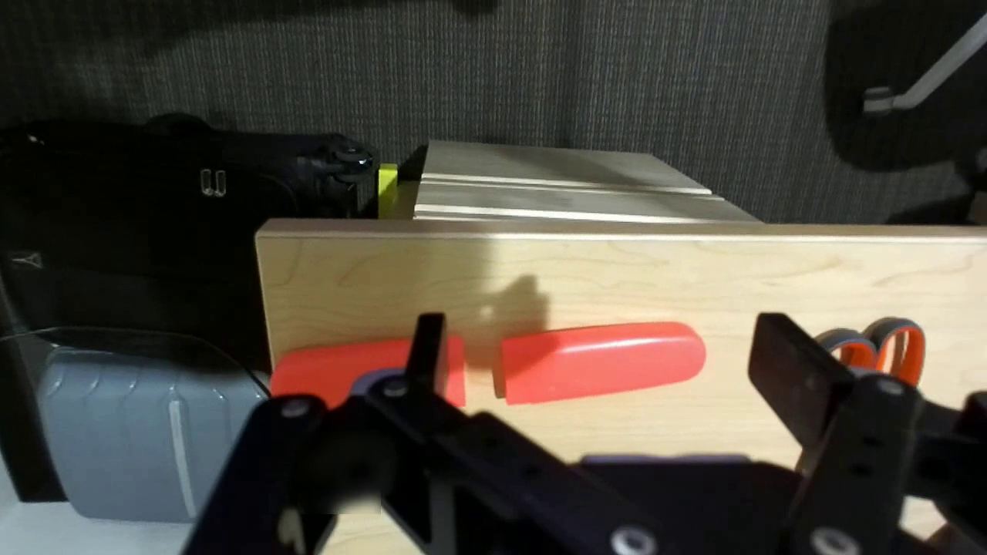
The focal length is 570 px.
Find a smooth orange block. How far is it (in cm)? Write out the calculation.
Location: (577, 363)
Endpoints: (503, 371), (705, 347)
Span in pixels = √((705 − 503)² + (371 − 347)²) = 203 px
True span ≈ 11.8 cm
Depth = focal length × true span / span in pixels = 570 × 11.8 / 203 = 33.1 cm
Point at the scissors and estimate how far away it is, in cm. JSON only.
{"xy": [889, 344], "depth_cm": 34.4}
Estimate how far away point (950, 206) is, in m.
1.187
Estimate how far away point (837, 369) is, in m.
0.126
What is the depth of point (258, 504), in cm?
8.3
